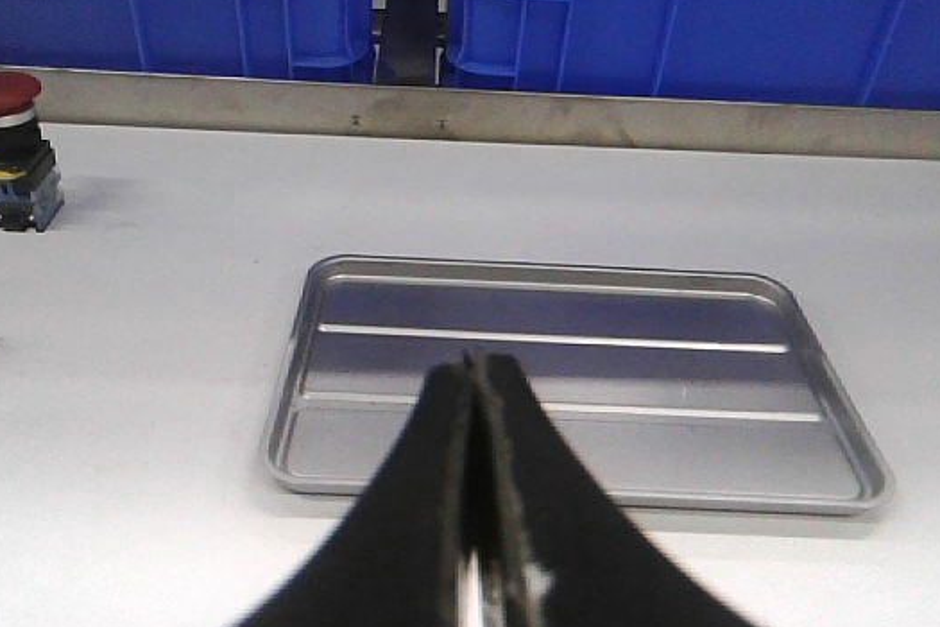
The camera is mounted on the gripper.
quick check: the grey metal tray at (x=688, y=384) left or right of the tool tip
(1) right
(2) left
1
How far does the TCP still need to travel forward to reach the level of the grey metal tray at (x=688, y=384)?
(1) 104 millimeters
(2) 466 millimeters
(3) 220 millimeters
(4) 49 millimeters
3
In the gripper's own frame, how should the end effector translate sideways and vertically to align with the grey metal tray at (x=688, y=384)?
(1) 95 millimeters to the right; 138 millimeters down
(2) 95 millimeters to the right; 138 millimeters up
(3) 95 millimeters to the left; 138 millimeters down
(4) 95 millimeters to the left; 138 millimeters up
1
